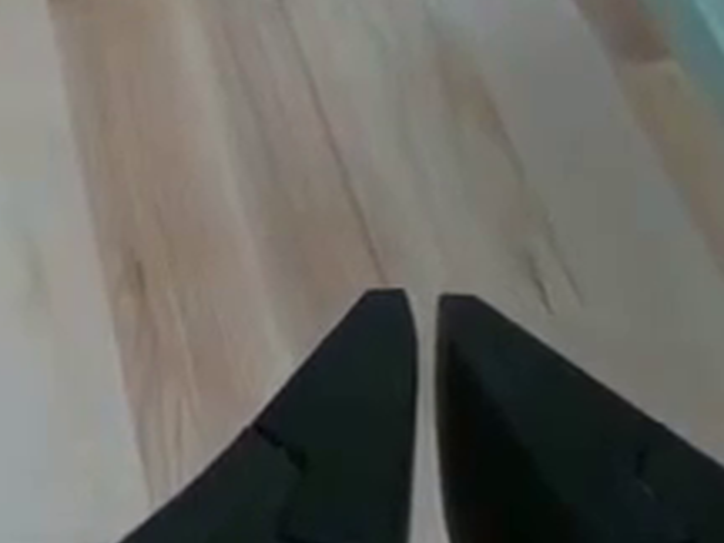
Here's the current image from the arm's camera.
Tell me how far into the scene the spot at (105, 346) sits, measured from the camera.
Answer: 29.9 cm
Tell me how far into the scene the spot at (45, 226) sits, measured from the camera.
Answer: 31.4 cm
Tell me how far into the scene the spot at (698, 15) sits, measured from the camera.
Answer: 19.8 cm
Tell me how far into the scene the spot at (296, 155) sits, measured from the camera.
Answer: 33.4 cm
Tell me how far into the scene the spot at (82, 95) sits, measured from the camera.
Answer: 33.6 cm
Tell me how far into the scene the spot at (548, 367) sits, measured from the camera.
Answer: 8.9 cm
